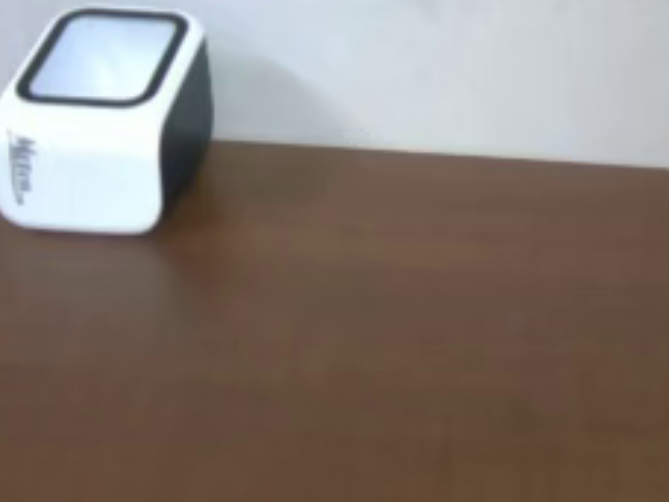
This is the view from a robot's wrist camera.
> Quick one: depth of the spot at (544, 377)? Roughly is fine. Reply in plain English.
The camera is 16 inches from the spot at (544, 377).
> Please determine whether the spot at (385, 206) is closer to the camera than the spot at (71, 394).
No.
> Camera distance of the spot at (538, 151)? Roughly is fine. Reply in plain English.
Depth: 24 inches.
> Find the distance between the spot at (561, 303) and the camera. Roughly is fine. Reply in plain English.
I'd say 18 inches.
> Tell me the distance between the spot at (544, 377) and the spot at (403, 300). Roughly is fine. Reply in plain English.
4 inches
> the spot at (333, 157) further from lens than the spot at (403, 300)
Yes.
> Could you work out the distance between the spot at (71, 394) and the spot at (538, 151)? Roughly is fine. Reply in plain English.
13 inches or so.
